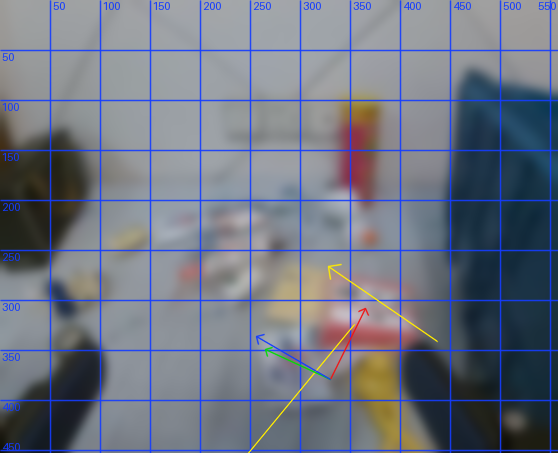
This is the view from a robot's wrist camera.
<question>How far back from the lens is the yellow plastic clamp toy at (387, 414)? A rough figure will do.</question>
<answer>34 cm</answer>
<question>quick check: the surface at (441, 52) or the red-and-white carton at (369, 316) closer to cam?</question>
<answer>the red-and-white carton at (369, 316)</answer>
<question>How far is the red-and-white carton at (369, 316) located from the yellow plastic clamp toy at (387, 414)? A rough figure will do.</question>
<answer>12 cm</answer>
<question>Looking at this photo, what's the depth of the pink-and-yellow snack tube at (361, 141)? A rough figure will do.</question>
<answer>59 cm</answer>
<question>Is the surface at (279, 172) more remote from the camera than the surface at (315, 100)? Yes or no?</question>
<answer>yes</answer>
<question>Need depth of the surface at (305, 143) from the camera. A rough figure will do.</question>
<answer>72 cm</answer>
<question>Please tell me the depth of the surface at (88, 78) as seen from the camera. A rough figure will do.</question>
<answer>67 cm</answer>
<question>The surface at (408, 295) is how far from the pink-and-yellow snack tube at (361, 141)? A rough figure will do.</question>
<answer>28 cm</answer>
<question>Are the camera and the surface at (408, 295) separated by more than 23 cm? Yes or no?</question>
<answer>yes</answer>
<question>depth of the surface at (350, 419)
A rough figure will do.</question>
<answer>35 cm</answer>
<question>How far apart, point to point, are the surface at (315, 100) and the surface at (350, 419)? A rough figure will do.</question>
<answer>56 cm</answer>
